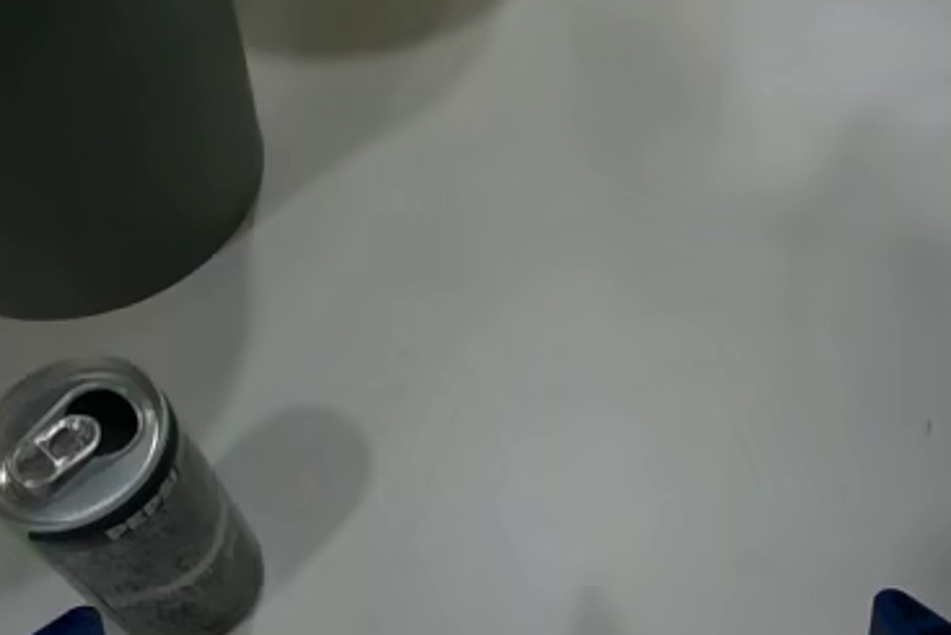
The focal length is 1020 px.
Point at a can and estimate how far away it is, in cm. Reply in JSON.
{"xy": [117, 506], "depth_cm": 26.0}
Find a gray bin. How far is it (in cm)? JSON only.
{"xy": [34, 29], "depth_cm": 29.9}
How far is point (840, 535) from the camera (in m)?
0.35
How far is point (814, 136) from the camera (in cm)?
45.1
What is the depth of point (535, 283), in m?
0.41
